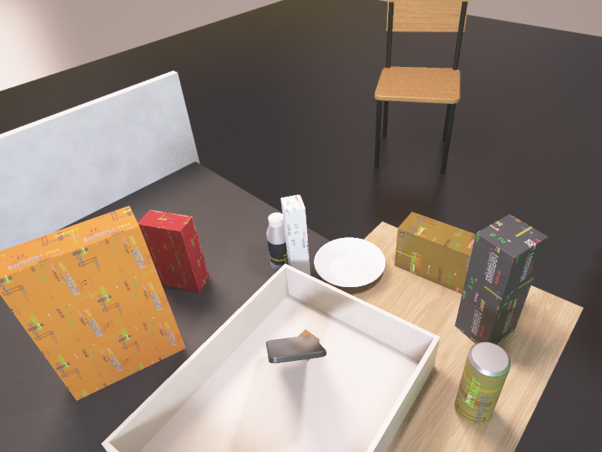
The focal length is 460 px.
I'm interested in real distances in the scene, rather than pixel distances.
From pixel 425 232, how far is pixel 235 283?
0.385 m

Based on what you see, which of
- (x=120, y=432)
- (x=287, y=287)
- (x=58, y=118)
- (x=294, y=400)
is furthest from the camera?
(x=58, y=118)

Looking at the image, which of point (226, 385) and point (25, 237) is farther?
point (25, 237)

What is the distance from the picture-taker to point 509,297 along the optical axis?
2.252 feet

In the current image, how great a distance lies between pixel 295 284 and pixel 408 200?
1734 mm

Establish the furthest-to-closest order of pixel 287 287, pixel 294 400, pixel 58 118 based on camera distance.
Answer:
pixel 58 118, pixel 287 287, pixel 294 400

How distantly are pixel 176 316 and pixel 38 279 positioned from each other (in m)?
0.308

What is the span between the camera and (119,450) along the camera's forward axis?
0.630 m

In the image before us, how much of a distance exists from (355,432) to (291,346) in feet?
0.514

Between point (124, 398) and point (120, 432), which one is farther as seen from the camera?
point (124, 398)

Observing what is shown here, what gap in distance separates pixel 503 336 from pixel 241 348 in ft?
1.451

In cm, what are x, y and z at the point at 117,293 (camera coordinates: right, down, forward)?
(-27.0, 9.9, 67.1)

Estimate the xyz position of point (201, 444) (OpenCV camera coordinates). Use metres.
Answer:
(-0.146, 0.319, 0.670)

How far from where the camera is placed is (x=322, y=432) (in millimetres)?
670

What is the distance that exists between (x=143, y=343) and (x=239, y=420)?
20.3 centimetres

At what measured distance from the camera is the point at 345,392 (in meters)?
0.717

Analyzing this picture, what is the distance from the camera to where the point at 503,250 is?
633 mm

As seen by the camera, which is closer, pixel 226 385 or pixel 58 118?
pixel 226 385

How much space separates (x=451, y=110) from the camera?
2.380 metres

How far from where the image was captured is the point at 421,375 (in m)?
0.679

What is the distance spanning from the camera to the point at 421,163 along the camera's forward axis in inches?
107.52

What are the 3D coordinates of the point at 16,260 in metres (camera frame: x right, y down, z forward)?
(-0.367, 0.044, 0.592)

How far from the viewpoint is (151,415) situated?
0.662 m
